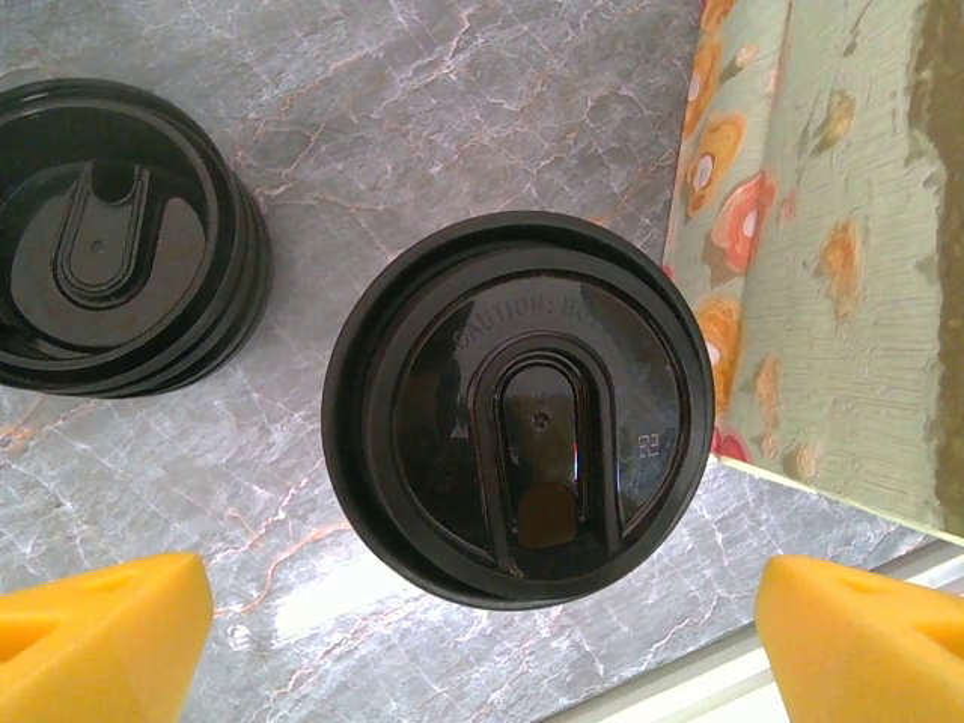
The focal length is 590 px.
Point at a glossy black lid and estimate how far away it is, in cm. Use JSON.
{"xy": [523, 405], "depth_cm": 12.1}
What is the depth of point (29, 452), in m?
0.214
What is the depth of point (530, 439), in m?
0.123
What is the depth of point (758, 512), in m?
0.264
